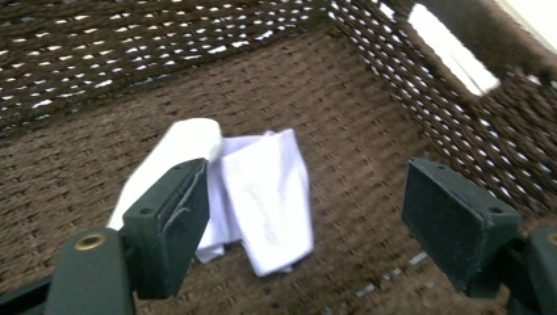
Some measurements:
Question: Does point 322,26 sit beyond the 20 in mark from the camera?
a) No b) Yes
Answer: a

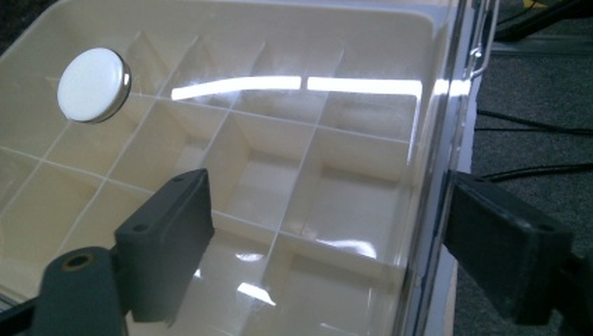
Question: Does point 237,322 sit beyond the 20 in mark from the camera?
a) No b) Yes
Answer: a

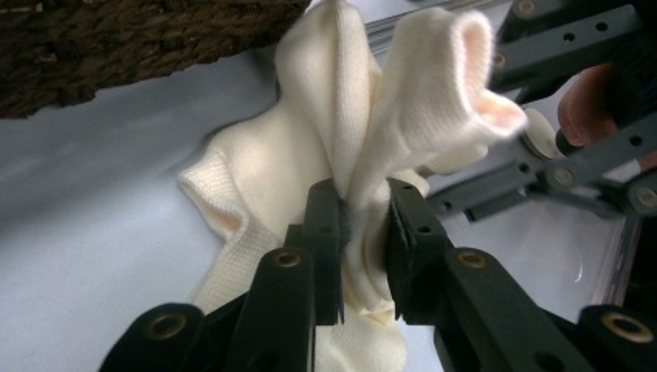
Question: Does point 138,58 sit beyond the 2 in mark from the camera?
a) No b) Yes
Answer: b

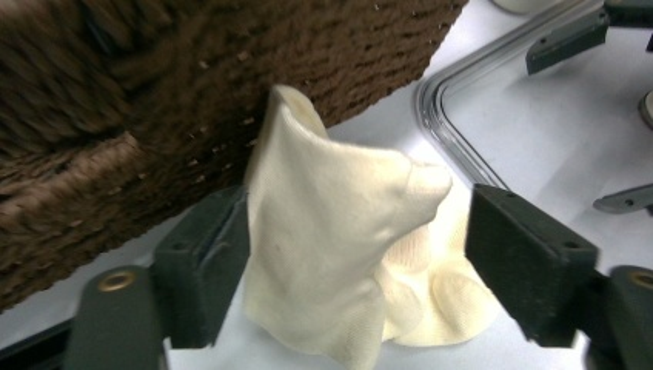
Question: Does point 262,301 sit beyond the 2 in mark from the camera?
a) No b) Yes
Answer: b

